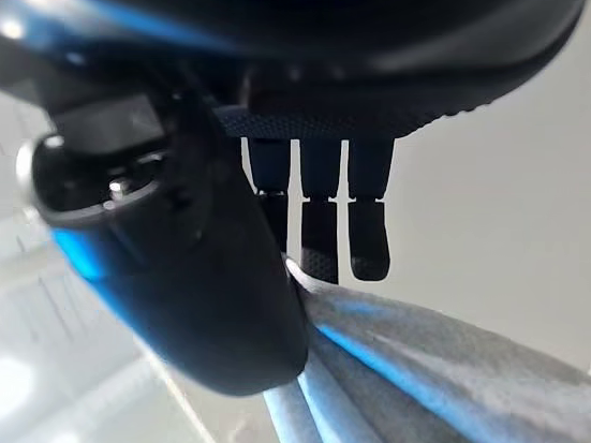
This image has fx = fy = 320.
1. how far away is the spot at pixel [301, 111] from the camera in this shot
6.3 cm
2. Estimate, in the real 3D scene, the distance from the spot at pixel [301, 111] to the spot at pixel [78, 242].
4.6 cm
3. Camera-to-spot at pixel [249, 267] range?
6.8 cm
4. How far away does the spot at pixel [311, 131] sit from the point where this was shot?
7.6 cm
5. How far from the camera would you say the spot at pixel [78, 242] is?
5.6 cm
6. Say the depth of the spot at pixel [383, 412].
7.6 cm
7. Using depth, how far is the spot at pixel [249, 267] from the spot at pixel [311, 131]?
3.4 cm
